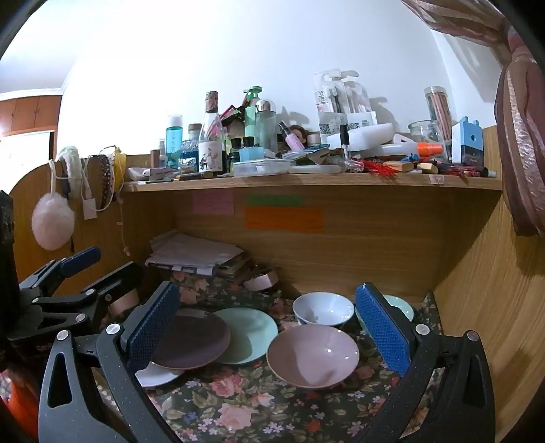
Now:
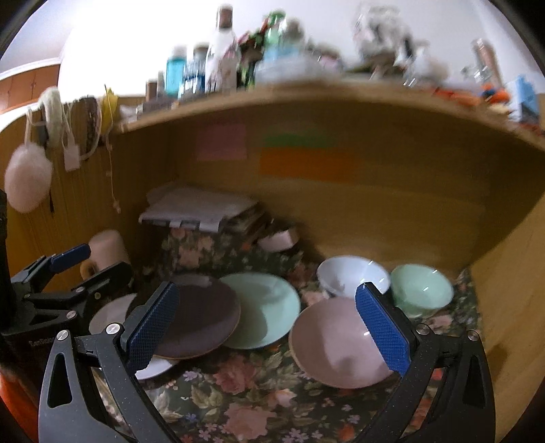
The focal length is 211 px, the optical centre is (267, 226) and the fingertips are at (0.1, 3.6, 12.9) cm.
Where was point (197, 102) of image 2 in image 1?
[193, 179]
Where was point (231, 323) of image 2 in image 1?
[223, 344]
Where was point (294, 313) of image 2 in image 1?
[272, 337]
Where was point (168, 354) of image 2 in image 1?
[172, 365]
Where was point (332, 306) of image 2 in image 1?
[304, 330]
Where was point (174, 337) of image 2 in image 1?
[176, 354]
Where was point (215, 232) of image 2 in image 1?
[209, 276]
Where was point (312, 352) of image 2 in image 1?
[286, 365]
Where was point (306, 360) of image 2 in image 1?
[280, 369]
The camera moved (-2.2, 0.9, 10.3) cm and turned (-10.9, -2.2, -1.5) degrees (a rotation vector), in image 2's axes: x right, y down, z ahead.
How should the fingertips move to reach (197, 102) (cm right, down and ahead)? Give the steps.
In image 1: (193, 179)
Lens distortion: too large to triangulate
Depth by eye ≈ 21.1 cm
Right of the camera ≈ -8.3 cm
Down from the camera ≈ -14.8 cm
Offset = (right, down, depth) - fingertips = (-8.3, -14.8, 21.1) - (0.1, 3.6, 12.9) = (-8.4, -18.4, 8.2) cm
Would the fingertips close on that exact spot? no
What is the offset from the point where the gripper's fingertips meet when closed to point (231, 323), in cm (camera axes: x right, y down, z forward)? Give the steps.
In image 1: (223, 344)
Lens distortion: too large to triangulate
Depth by eye ≈ 28.9 cm
Right of the camera ≈ -5.3 cm
Down from the camera ≈ 14.6 cm
Offset = (right, down, depth) - fingertips = (-5.3, 14.6, 28.9) - (0.1, 3.6, 12.9) = (-5.4, 11.0, 16.0) cm
Would the fingertips close on that exact spot? no
